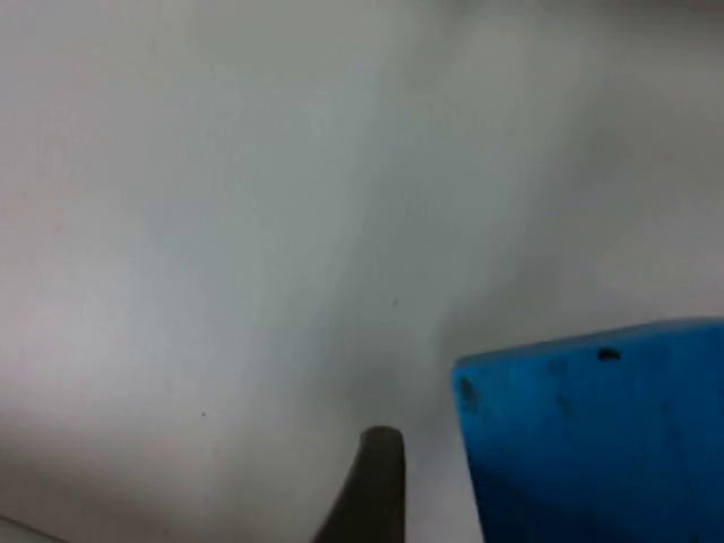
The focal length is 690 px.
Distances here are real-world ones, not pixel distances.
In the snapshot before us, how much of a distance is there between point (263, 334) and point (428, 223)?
50mm

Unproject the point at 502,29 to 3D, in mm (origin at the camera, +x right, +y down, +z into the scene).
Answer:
(34, -63, 168)

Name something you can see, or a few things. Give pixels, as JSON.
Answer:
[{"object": "block", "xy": [594, 434]}]

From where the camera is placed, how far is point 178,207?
180 mm

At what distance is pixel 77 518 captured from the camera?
0.179 m

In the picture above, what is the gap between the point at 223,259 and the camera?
17.7 cm

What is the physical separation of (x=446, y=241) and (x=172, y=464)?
0.089m

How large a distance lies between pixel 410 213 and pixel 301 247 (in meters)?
0.029

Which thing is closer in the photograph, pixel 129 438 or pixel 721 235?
pixel 721 235

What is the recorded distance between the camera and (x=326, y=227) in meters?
0.173

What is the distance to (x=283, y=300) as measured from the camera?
0.572ft

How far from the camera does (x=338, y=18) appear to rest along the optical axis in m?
0.176

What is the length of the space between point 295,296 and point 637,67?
0.097 m

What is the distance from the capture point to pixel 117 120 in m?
0.184

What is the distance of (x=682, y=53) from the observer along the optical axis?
160 millimetres

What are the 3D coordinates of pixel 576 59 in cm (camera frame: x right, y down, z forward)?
(5.1, -5.5, 16.4)
